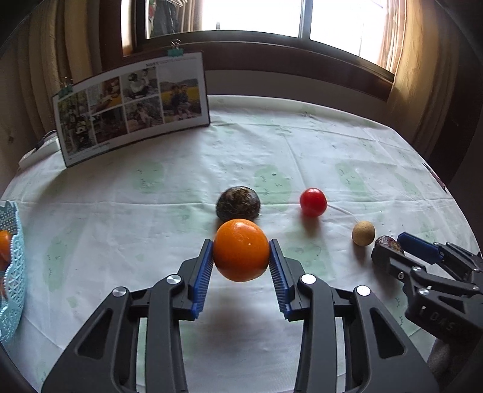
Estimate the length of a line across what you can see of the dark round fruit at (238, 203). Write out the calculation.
Physical size ≈ 4.1 cm
Opposite edges: (215, 205), (260, 202)
Size in pixels = √((260 - 215)² + (205 - 202)²) = 45 px
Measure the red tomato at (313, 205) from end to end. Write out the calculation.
Physical size ≈ 3.1 cm
Opposite edges: (310, 187), (316, 218)
Size in pixels = √((316 - 310)² + (218 - 187)²) = 32 px
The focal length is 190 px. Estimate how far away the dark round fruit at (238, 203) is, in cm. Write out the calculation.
Depth = focal length × physical size / size in pixels = 190 × 4.1 / 45 = 17.3 cm
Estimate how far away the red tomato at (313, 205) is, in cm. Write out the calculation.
Depth = focal length × physical size / size in pixels = 190 × 3.1 / 32 = 18.4 cm
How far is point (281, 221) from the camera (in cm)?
17.7
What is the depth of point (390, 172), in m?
0.254
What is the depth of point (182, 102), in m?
0.279
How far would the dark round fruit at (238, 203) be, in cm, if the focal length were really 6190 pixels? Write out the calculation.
Depth = focal length × physical size / size in pixels = 6190 × 4.1 / 45 = 564.0 cm
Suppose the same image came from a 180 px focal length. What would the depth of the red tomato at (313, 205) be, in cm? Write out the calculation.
Depth = focal length × physical size / size in pixels = 180 × 3.1 / 32 = 17.4 cm
